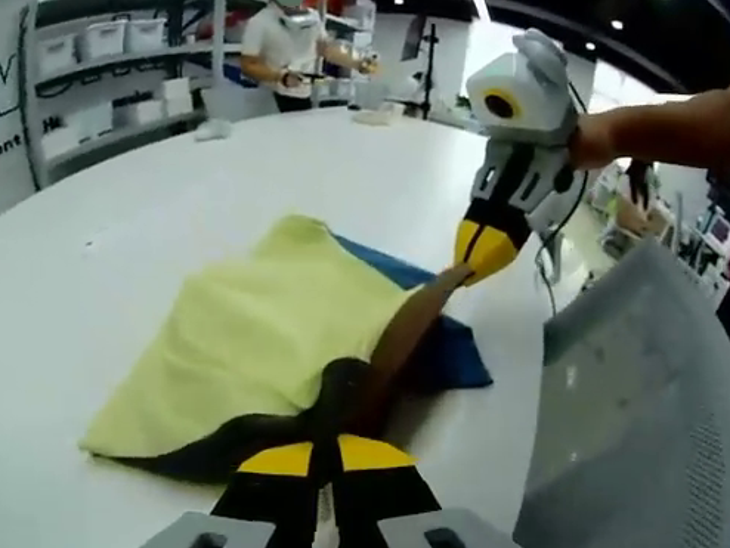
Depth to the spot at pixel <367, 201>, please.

0.529 m, roughly.

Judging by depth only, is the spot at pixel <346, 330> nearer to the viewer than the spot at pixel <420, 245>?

yes

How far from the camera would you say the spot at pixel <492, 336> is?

The spot at pixel <492, 336> sits about 0.299 m away.

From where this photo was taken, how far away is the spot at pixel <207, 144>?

That's 0.821 m.

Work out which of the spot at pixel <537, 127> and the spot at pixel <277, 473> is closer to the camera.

the spot at pixel <277, 473>

